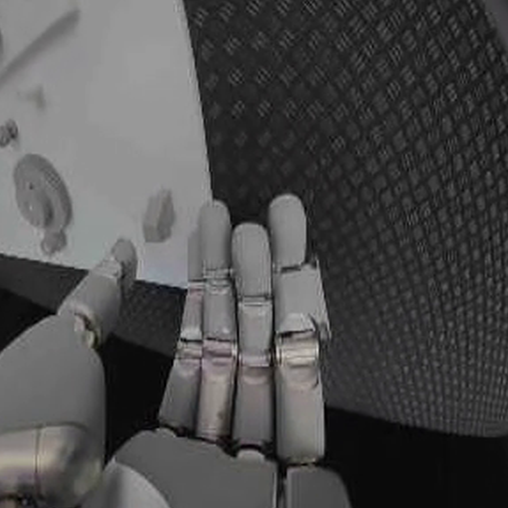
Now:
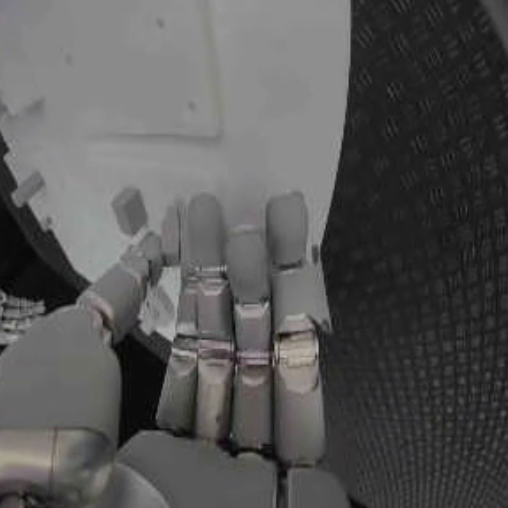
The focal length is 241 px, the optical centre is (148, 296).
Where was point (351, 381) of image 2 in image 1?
[311, 128]
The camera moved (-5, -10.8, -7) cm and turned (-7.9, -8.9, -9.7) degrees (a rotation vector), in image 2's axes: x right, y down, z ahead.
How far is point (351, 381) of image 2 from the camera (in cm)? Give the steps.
Same point in image 1: (311, 128)
Lens distortion: too large to triangulate
Depth: about 13.4 cm
